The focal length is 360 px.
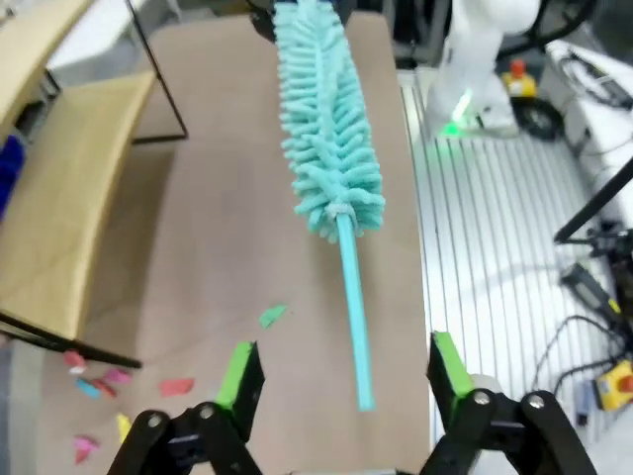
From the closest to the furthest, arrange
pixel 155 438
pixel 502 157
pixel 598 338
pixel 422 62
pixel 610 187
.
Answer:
1. pixel 155 438
2. pixel 610 187
3. pixel 598 338
4. pixel 502 157
5. pixel 422 62

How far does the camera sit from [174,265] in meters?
0.51

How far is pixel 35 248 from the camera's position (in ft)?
1.14

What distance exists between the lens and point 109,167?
1.280ft

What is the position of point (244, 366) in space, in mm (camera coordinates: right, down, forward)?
(-27, 45, 124)

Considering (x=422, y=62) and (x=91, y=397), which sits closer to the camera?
(x=91, y=397)

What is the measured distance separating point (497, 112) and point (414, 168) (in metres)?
0.28

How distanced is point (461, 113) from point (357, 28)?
0.32 m

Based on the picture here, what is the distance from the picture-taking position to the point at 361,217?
0.28 metres

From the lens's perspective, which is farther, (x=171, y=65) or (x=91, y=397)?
(x=171, y=65)

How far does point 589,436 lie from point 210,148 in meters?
0.92

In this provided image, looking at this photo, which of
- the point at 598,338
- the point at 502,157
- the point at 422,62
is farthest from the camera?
the point at 422,62

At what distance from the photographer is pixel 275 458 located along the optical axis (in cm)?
40.0

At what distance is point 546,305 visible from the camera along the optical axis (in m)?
0.61

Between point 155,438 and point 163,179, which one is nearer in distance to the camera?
point 155,438

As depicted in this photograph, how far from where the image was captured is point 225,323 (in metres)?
0.47

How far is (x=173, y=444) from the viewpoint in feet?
0.29

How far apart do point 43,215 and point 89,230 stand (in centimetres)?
9.6

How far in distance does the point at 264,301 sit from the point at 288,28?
1.132 feet

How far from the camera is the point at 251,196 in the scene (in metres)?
0.56

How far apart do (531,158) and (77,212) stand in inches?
36.20

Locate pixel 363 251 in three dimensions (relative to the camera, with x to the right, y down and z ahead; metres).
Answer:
(0.064, 0.012, 0.515)

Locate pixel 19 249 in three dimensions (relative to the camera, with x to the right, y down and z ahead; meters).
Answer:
(-0.387, 0.008, 0.347)
